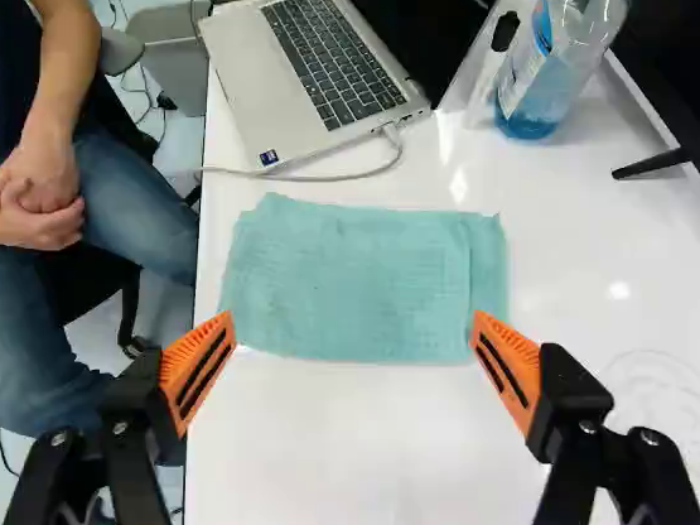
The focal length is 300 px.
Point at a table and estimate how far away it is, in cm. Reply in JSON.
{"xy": [313, 442], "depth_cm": 22.6}
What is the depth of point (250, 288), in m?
0.261
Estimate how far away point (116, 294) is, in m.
1.085
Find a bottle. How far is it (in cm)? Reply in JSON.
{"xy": [532, 92], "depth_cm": 28.8}
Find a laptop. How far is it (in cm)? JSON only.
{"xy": [254, 101], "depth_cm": 36.5}
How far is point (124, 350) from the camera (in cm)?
96.4
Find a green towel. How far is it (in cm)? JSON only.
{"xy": [355, 283], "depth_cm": 26.1}
